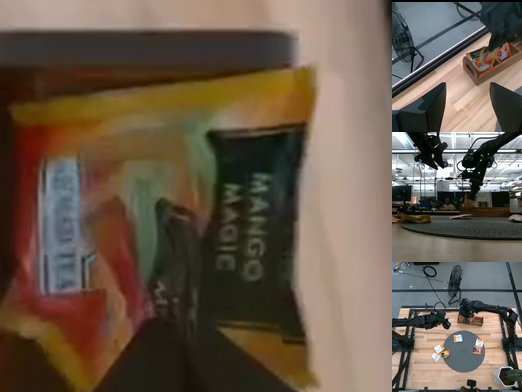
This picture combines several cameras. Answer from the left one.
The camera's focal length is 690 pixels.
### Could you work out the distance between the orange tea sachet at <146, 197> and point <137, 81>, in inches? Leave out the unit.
1.0

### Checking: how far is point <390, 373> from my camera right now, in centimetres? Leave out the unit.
22.5

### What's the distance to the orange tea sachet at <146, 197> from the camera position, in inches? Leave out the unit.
5.7

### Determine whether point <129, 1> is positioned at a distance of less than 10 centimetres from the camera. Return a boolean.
false

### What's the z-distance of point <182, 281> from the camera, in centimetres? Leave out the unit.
14.2

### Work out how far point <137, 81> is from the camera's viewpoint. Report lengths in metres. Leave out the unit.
0.145

